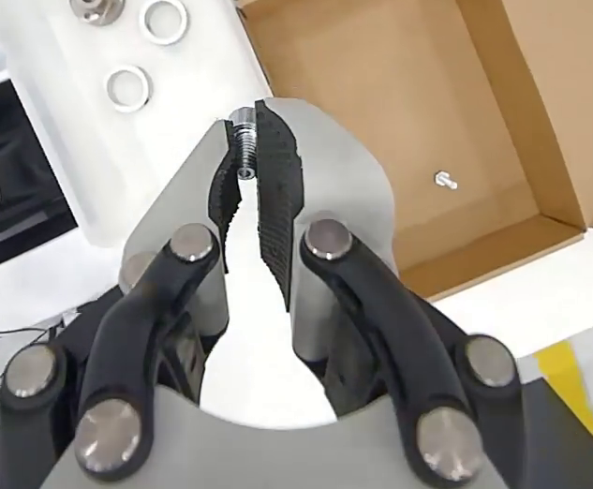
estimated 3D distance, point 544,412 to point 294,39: 1.154 meters.
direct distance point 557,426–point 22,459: 1.318 meters.
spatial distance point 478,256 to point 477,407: 0.413 meters.
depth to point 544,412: 1.197 meters.
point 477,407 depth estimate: 0.074 meters.
